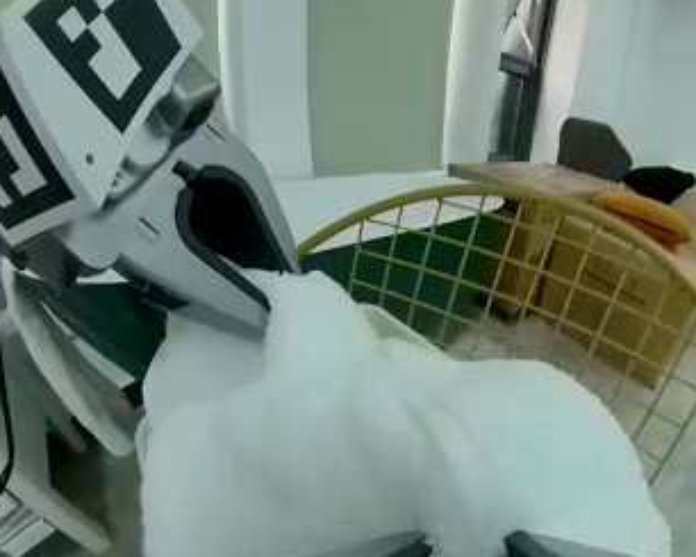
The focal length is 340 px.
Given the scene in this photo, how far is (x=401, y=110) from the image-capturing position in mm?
1493

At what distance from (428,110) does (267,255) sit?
159.0 cm

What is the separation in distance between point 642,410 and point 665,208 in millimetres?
727

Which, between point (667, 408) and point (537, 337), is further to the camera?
point (537, 337)

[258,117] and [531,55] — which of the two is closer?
[258,117]

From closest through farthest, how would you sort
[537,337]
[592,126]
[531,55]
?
[537,337]
[592,126]
[531,55]

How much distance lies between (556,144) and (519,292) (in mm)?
1389

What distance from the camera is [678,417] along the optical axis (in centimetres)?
68.6

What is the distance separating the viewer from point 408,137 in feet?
5.13

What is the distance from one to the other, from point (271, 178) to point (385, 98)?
2.009ft

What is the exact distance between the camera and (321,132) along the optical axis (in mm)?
1362

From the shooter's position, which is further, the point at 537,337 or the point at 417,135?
the point at 417,135

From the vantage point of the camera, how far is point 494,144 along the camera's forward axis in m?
2.12

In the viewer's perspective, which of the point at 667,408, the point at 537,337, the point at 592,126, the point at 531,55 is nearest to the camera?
the point at 667,408

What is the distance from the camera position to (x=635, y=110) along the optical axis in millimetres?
2251

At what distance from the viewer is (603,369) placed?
950mm

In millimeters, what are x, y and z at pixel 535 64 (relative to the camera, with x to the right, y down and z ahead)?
(1050, -1441, 1901)

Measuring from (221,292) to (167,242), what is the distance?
3.3cm

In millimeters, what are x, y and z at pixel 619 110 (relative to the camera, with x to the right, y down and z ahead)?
(1952, -1488, 2119)

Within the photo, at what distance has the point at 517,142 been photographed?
2154mm

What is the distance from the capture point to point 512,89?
1.99 meters

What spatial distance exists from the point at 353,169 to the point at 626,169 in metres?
1.25

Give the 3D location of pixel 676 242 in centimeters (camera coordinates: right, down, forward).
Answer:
(106.8, -19.9, 83.1)
